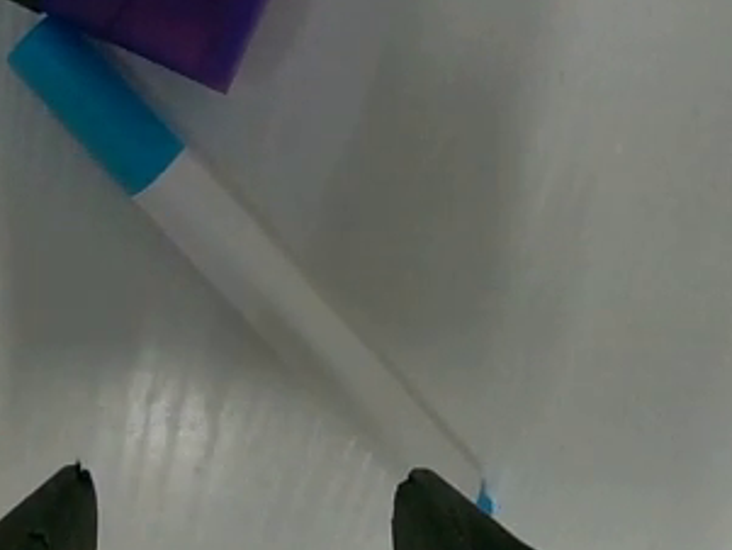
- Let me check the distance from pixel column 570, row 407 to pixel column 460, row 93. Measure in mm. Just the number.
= 64
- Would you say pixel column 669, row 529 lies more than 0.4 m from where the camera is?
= no
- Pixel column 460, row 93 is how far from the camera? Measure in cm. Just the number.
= 16.9
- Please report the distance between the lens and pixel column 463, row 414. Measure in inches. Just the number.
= 7.4
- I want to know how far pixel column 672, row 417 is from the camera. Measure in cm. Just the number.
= 19.2
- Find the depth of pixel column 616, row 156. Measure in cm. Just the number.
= 17.6
